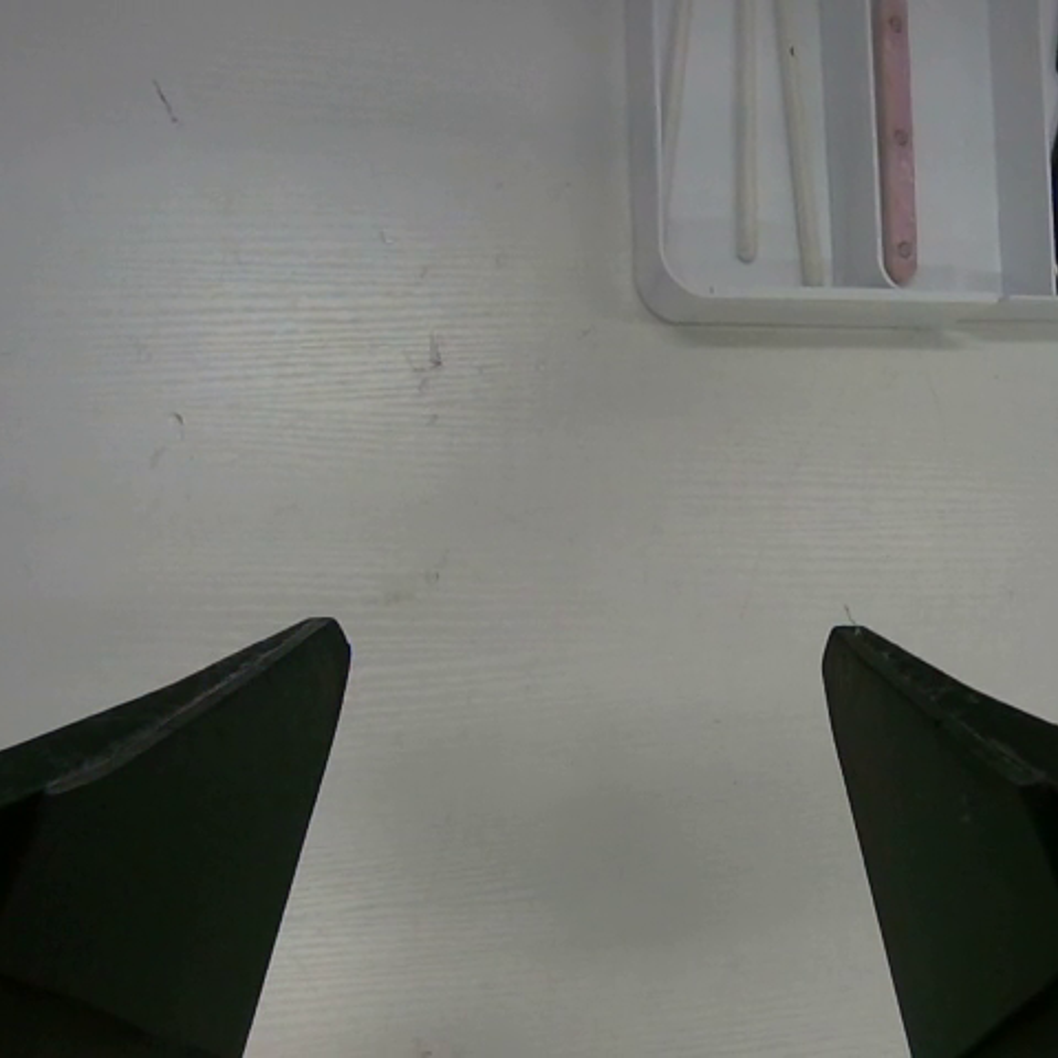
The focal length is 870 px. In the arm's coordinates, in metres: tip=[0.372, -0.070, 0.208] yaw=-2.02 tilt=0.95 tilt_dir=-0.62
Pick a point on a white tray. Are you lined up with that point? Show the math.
White tray: pixel (803, 305)
Spot straight below the gripper: (494, 607)
Offset right in the picture ≈ 0.112 m
Offset up in the picture ≈ 0.115 m
Picture right, in the arm's axes = (cos(yaw), sin(yaw)) = (cos(-2.02), sin(-2.02)) = (-0.434, -0.901)
Picture up, in the arm's axes = (-sin(yaw), cos(yaw)) = (0.901, -0.434)
Move = offset right × picture right + offset up × picture up = 0.112 × (-0.434, -0.901) + 0.115 × (0.901, -0.434) = (0.055, -0.151) m
New position = tip + move = (0.372, -0.070) + (0.055, -0.151) = (0.427, -0.221) m
Length of the move = √(0.055² + (-0.151)²) = 0.161 m
Lined up (within 0.02 m)? 0.161 ≥ 0.02, so no
